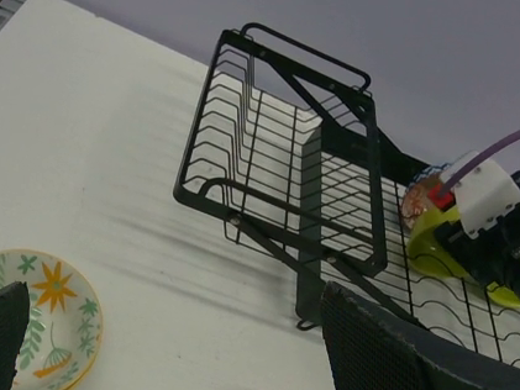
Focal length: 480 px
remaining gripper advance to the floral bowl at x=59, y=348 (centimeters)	12
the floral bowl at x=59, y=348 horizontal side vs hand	left
